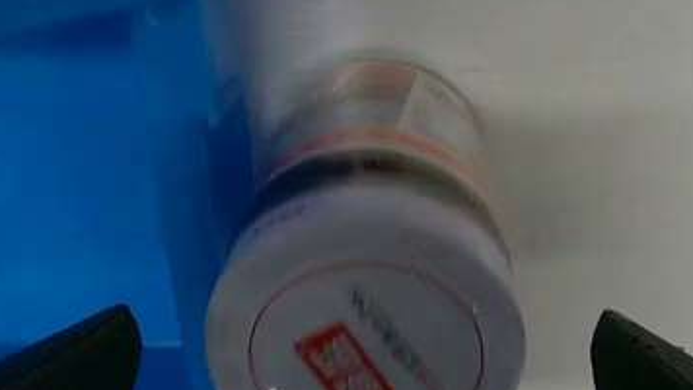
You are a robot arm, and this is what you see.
* **sideways move to the blue bin at column 12, row 121:** Left: 10 centimeters
